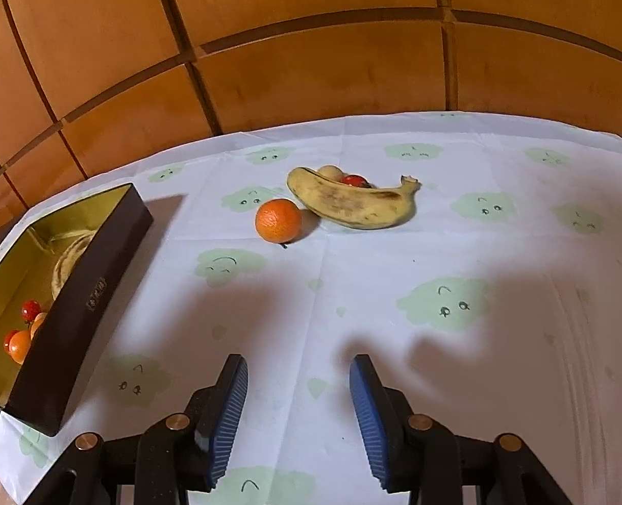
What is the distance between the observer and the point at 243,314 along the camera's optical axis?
0.222 metres

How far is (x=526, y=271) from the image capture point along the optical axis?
7.91 inches

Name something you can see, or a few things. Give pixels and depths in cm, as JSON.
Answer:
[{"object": "spotted banana", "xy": [351, 201], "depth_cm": 25.3}, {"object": "white cloth", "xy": [458, 356], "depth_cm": 16.8}, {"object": "pale fruit", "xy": [330, 171], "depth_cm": 30.4}]

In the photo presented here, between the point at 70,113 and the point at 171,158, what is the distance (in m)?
0.309

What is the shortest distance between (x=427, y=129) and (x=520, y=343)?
30.8 centimetres

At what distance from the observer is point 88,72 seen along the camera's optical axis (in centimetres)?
41.0

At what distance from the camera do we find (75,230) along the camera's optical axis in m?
0.371

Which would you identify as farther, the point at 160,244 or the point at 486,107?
the point at 486,107

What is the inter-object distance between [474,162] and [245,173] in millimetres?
273

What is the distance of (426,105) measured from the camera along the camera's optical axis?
1.382ft

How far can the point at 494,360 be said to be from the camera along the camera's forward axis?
160mm

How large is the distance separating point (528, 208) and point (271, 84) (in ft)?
1.287

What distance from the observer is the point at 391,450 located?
0.067 meters

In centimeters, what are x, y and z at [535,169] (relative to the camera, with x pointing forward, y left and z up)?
(28.8, -25.9, 10.2)

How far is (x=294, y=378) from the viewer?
0.179m

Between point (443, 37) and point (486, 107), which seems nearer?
point (443, 37)

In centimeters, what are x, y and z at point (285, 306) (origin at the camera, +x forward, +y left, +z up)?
(22.2, 1.8, -3.8)

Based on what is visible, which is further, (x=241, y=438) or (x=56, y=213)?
(x=56, y=213)
